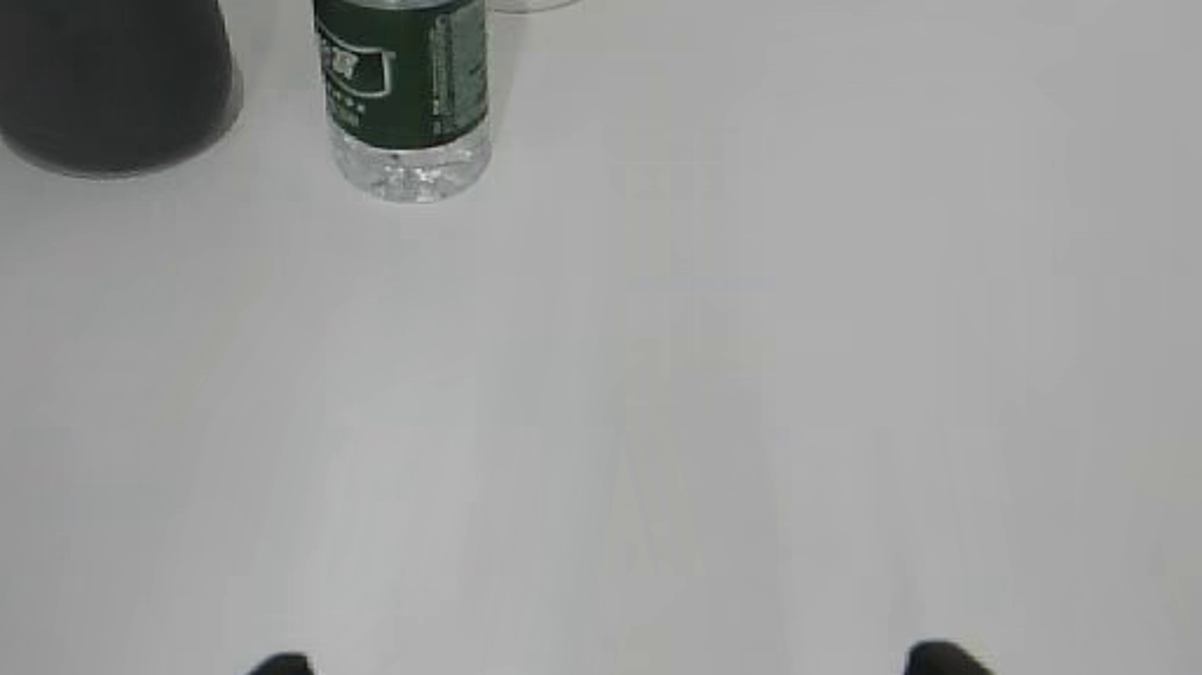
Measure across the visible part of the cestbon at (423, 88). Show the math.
Physical span: about 5.3 cm
Opposite edges: (326, 91), (488, 87)
Span in the image = sqrt((488 - 326)^2 + (91 - 87)^2) = 162 px
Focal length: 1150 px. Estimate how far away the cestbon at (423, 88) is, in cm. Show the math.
Depth = focal length * physical span / span in the image = 1150 * 5.3 / 162 = 37.6 cm
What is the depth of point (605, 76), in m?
0.461
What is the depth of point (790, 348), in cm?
38.2
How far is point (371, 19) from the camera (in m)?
0.353
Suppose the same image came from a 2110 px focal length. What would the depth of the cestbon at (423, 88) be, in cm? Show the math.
Depth = focal length * physical span / span in the image = 2110 * 5.3 / 162 = 69.0 cm
